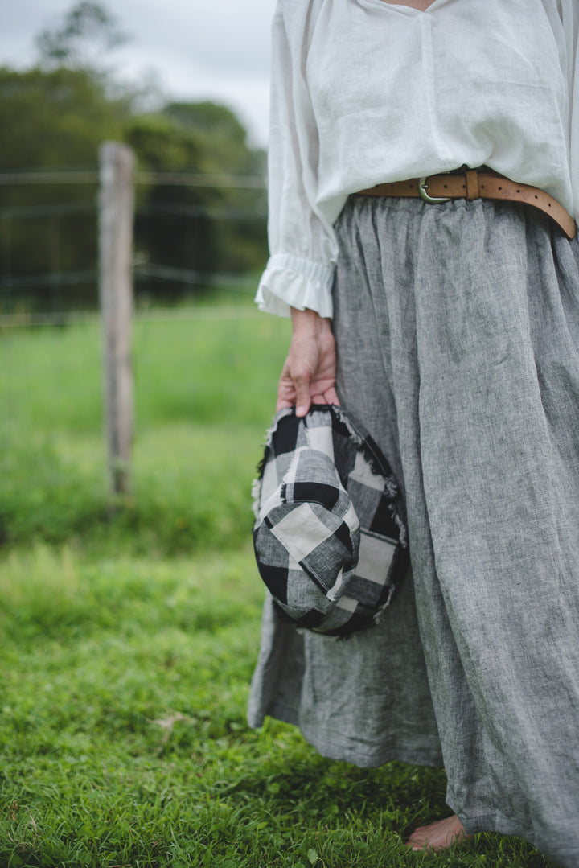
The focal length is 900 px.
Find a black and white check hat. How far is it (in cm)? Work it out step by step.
Position in the image: (328, 520)
Endpoints: (313, 406), (344, 635)
Apparent size = sqrt((344 - 313)^2 + (635 - 406)^2) = 231 px
True size ≈ 34.8 cm
Depth = focal length * true size / apparent size = 900 * 34.8 / 231 = 135.6 cm
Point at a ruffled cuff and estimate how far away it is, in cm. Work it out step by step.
Position in the image: (295, 286)
Endpoints: (260, 283), (330, 289)
Apparent size = sqrt((330 - 260)^2 + (289 - 283)^2) = 70 px
True size ≈ 11.4 cm
Depth = focal length * true size / apparent size = 900 * 11.4 / 70 = 146.6 cm
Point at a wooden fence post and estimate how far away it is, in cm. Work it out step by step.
Position in the image: (117, 303)
Endpoints: (115, 141), (120, 493)
Apparent size = sqrt((120 - 115)^2 + (493 - 141)^2) = 352 px
True size ≈ 114.0 cm
Depth = focal length * true size / apparent size = 900 * 114.0 / 352 = 291.5 cm
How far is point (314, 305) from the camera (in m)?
1.43
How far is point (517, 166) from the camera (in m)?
1.27
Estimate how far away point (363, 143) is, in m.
1.32
